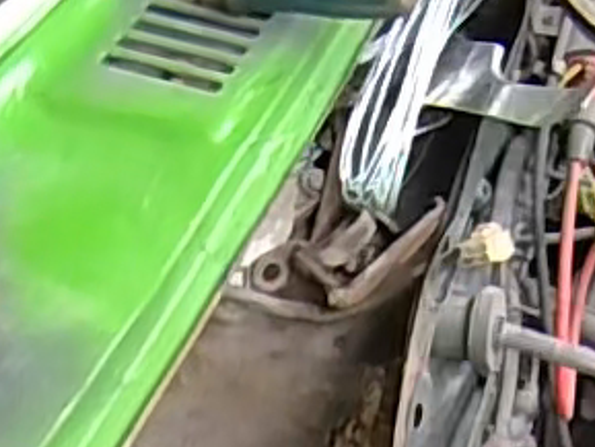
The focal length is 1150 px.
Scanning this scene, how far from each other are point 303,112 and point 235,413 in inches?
6.45

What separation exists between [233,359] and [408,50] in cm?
19.4

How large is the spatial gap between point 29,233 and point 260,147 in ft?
0.39

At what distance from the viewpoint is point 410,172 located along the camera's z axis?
26.84 inches

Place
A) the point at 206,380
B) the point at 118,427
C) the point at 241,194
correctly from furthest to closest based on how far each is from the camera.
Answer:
the point at 206,380 > the point at 241,194 > the point at 118,427

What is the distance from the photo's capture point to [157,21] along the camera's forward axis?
2.026 ft

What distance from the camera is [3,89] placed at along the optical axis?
580 mm

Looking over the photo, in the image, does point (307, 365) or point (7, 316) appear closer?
point (7, 316)

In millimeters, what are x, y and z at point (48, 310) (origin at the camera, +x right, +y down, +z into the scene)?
(-107, 37, 512)

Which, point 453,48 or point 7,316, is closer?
point 7,316

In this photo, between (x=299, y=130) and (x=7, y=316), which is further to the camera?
(x=299, y=130)

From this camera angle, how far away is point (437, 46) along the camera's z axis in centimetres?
65.1

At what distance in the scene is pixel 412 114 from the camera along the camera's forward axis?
649 millimetres

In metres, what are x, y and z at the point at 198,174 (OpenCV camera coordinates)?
(-0.047, -0.024, 0.553)

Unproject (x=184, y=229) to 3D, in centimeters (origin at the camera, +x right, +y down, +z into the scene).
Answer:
(-5.2, 0.3, 53.5)

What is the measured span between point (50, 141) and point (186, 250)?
0.09 metres

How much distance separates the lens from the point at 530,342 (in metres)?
0.62

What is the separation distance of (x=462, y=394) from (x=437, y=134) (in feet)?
0.54

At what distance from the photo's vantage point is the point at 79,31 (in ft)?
1.99

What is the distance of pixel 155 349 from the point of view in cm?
51.5

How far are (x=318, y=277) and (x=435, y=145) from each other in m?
0.12

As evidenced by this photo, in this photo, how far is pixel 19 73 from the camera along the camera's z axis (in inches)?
23.10

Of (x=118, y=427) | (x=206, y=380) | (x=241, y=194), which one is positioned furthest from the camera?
(x=206, y=380)
